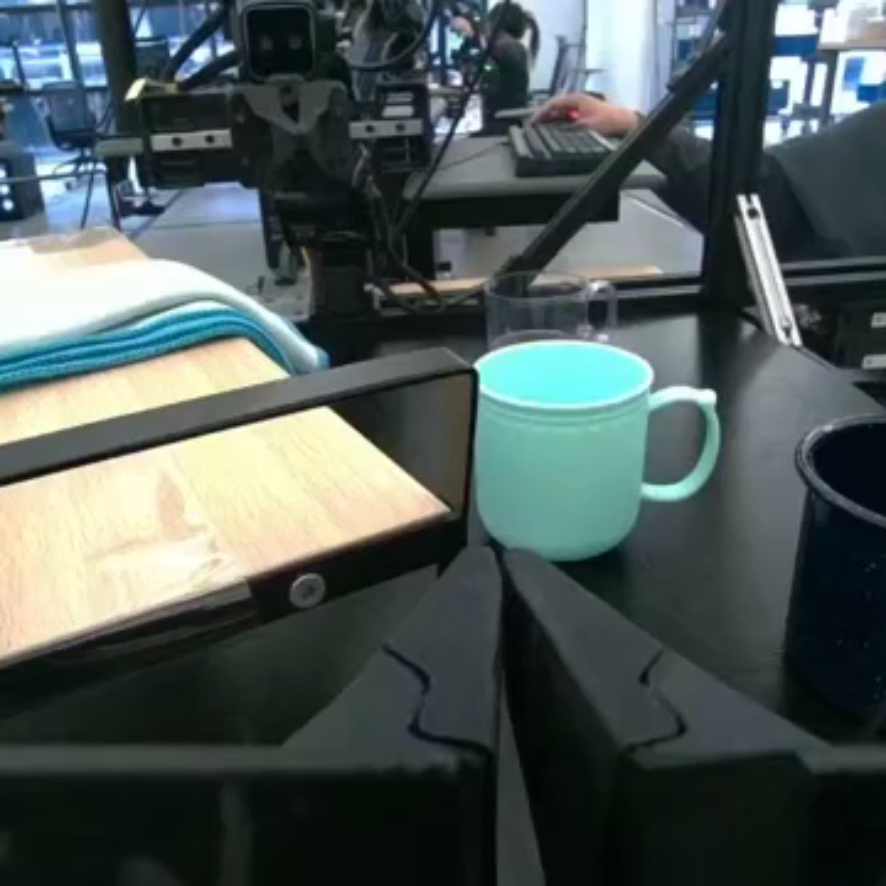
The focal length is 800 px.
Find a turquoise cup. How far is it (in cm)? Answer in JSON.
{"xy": [564, 409], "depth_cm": 34.3}
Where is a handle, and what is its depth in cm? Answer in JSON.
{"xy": [675, 395], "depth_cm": 37.2}
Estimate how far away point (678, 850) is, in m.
0.053
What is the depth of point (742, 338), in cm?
65.9
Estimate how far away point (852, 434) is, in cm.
30.9
